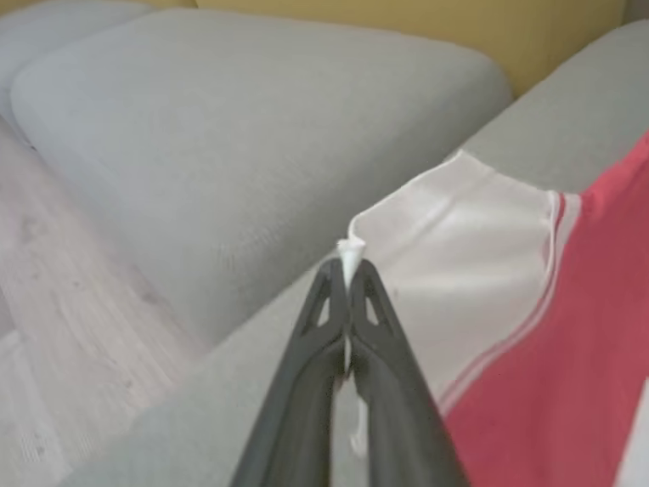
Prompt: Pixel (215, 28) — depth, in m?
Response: It's about 0.892 m away.

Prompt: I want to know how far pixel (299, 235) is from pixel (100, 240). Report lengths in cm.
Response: Roughly 82.2 cm in a straight line.

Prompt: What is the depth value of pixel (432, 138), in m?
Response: Depth: 0.516 m.

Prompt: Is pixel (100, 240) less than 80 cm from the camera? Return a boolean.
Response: false

